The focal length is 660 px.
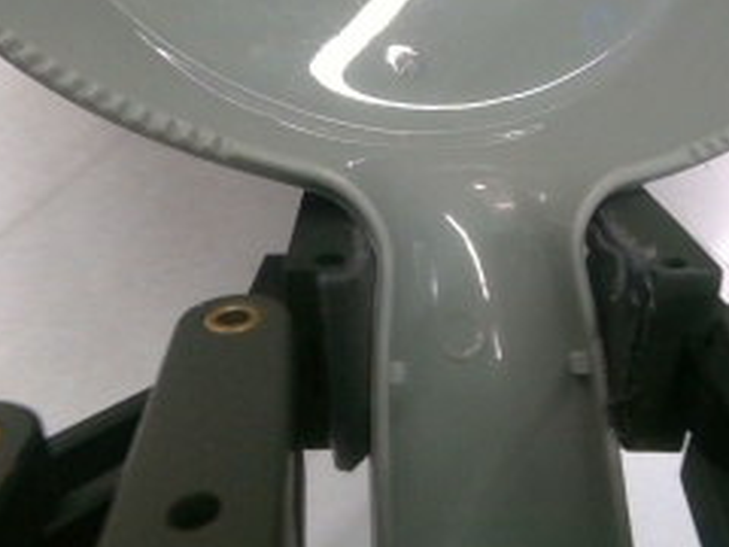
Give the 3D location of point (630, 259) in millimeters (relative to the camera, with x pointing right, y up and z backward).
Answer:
(34, 2, -81)

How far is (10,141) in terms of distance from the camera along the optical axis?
0.175 meters

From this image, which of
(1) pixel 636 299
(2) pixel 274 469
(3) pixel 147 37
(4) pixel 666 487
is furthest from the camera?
(4) pixel 666 487

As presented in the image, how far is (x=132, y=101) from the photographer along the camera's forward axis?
87 mm

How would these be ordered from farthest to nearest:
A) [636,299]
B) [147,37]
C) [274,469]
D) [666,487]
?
[666,487] → [147,37] → [636,299] → [274,469]

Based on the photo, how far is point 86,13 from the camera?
101 millimetres

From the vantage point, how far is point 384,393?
86mm

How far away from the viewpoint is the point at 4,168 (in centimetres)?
17.3

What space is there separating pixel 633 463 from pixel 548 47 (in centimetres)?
10.5

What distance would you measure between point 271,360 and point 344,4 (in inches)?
2.81

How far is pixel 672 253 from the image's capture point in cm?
7.9

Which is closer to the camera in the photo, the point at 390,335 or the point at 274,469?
the point at 274,469

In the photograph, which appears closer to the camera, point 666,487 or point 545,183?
point 545,183

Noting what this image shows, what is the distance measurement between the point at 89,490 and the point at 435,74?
0.084 metres

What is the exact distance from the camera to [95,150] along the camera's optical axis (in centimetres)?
17.6

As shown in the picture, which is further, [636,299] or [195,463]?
[636,299]

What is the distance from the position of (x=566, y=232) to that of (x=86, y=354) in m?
0.119

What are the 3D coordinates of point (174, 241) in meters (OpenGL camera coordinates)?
(-0.047, 0.008, -0.170)

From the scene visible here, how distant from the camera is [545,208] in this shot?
9.4cm

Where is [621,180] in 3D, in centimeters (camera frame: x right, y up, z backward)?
(3.8, 1.4, -9.4)

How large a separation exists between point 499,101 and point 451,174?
0.025 m

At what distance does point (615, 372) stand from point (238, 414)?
49mm

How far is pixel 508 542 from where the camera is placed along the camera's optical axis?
0.080 metres
